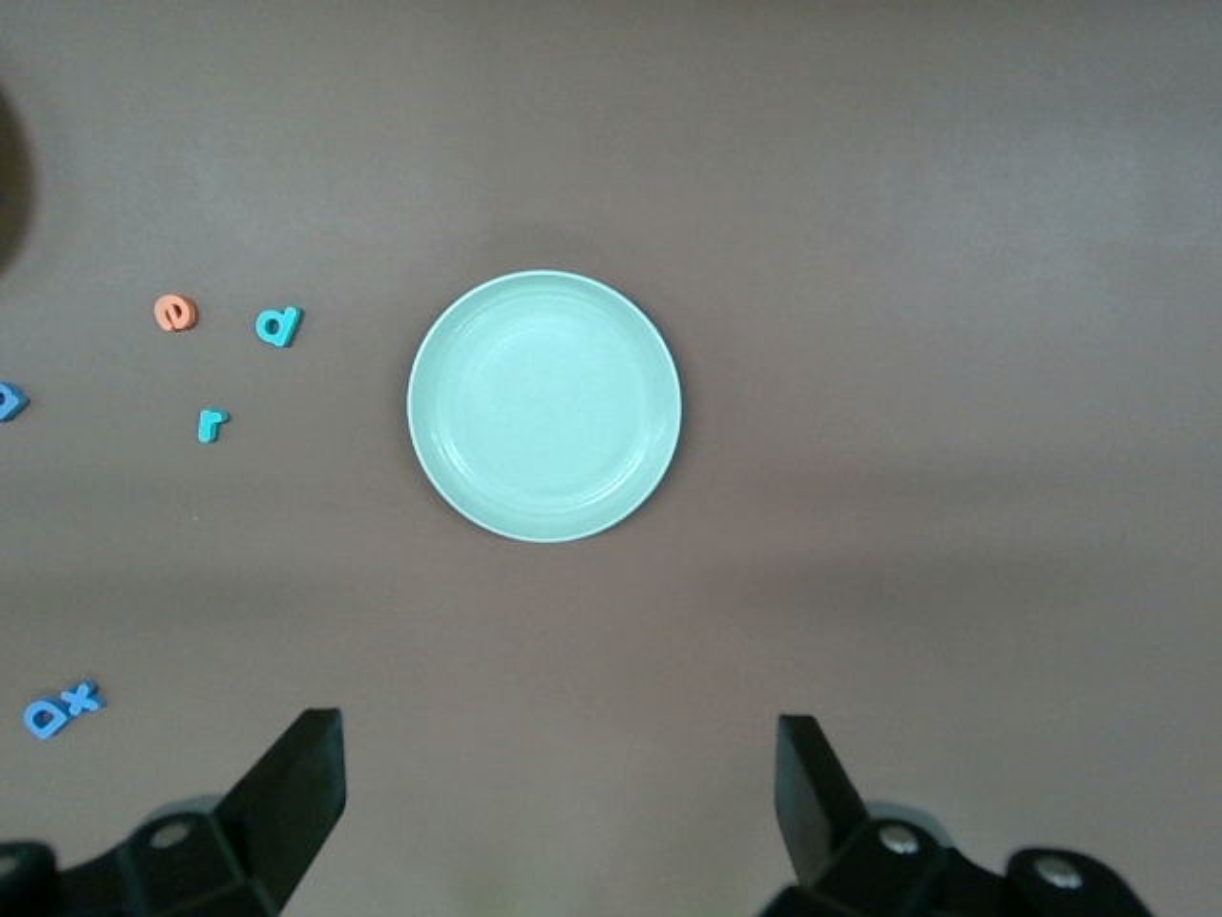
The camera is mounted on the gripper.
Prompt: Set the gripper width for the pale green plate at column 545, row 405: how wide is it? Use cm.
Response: 20

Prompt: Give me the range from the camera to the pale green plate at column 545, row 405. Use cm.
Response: 56

